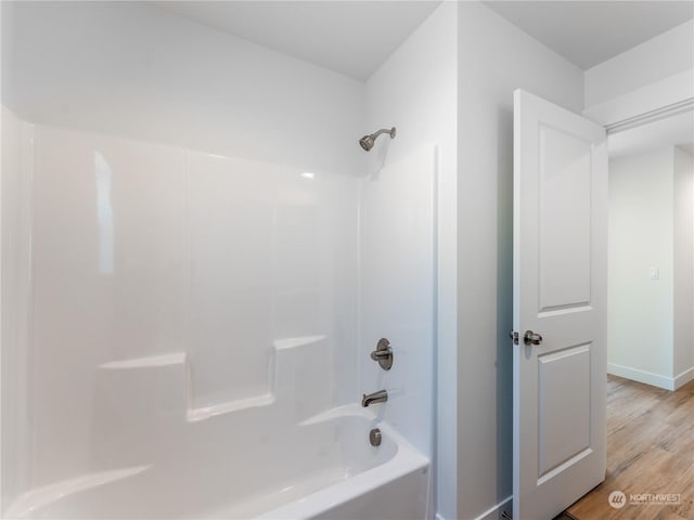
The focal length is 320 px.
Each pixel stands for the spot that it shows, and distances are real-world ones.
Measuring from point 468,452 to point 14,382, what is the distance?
1745 mm

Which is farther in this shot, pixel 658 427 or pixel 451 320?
pixel 658 427

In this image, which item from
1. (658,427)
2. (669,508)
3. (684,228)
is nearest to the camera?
(669,508)

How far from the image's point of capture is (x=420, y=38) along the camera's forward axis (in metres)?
1.52

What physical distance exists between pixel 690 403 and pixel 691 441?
838 millimetres

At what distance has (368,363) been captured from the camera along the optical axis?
73.6 inches

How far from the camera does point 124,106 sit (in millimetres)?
1376

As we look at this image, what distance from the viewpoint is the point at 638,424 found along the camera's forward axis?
7.85 ft

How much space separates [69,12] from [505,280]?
84.2 inches

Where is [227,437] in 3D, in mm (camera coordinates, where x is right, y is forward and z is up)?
(-570, 1525, -843)

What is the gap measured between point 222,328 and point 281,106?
119cm

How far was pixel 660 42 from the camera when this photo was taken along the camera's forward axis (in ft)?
4.94

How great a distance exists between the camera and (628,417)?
98.3 inches

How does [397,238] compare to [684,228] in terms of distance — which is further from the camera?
[684,228]

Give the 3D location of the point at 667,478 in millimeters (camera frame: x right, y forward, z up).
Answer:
(1785, 1787, -1217)

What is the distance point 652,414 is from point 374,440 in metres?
2.46

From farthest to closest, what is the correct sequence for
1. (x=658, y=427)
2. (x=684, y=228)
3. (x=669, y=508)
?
(x=684, y=228), (x=658, y=427), (x=669, y=508)

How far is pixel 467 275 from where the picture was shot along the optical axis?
133 centimetres

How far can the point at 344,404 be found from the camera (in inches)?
73.7

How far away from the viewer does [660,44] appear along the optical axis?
151 cm

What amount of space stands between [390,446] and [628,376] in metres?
3.19

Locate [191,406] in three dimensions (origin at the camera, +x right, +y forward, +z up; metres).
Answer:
(-0.72, 1.48, -0.68)

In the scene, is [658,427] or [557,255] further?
[658,427]
